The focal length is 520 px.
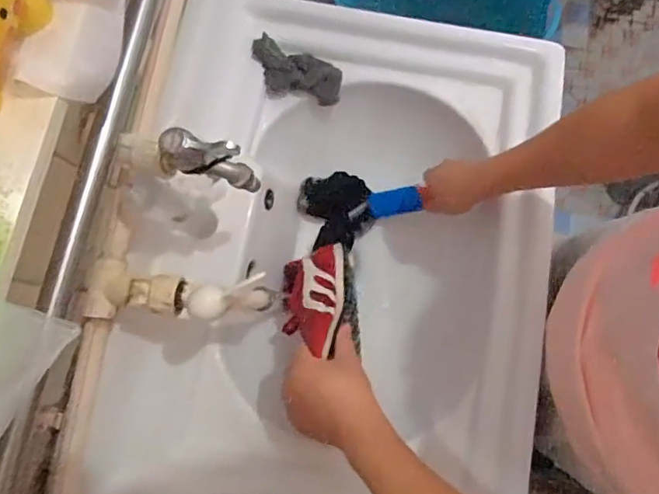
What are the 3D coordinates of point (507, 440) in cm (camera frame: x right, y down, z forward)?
(19.9, 21.5, 57.6)

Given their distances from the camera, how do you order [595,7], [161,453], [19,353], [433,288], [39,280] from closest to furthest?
[19,353], [39,280], [161,453], [433,288], [595,7]

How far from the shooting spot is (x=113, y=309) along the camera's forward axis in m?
0.52

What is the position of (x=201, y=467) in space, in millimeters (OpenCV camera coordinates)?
(-128, 226, 572)

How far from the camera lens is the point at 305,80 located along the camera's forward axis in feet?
2.17

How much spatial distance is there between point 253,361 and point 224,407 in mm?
98

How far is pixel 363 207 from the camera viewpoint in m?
0.75

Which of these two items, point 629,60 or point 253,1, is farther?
point 629,60

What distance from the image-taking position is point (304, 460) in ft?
1.91

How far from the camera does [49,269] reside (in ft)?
1.63

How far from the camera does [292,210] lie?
75.7 centimetres

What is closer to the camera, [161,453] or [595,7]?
[161,453]

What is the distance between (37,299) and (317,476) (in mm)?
321

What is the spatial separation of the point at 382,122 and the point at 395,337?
0.29 meters

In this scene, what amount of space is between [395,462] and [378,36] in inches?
19.74

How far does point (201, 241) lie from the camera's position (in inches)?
24.99

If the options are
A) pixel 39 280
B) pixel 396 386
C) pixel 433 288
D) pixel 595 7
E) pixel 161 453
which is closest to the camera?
pixel 39 280

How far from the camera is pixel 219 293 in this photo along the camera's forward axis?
1.544ft

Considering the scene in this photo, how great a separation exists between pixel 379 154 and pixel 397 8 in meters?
0.82

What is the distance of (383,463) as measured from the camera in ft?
1.39

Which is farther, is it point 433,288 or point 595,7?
point 595,7

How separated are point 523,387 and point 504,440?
0.218 feet

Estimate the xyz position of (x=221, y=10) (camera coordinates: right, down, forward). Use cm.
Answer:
(-13.4, -29.7, 66.3)
